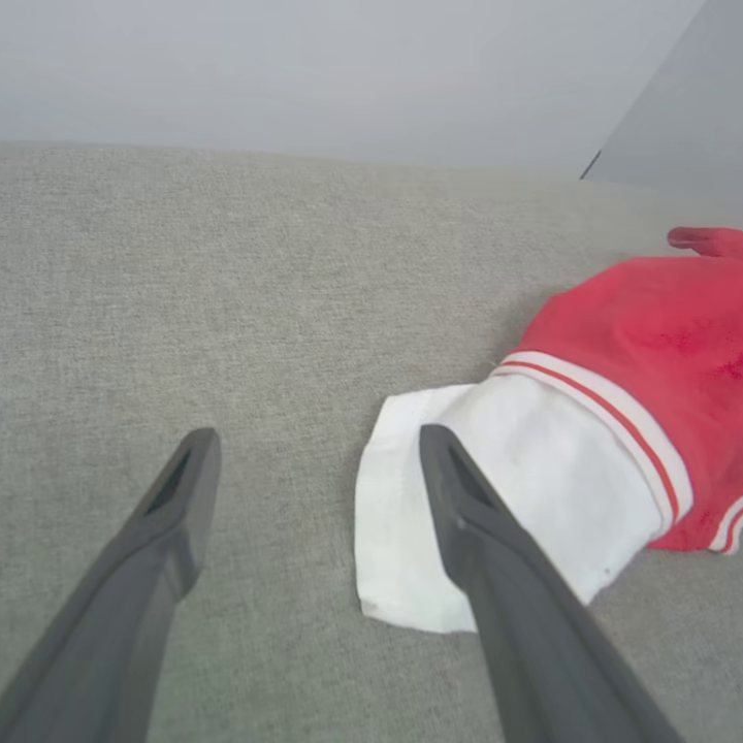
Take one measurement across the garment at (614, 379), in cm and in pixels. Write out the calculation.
Actual size: about 12.9 cm
Opposite edges: (580, 285), (676, 549)
Size in pixels = sqrt((676 - 580)^2 + (549 - 285)^2) = 281 px
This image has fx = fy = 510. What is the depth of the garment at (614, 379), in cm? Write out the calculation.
Distance = focal length * actual size / size in pixels = 510 * 12.9 / 281 = 23.4 cm
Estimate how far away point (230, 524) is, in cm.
18.9
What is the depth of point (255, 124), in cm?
54.4
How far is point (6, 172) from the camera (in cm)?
27.9
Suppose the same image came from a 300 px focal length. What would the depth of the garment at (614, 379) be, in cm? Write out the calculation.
Distance = focal length * actual size / size in pixels = 300 * 12.9 / 281 = 13.8 cm
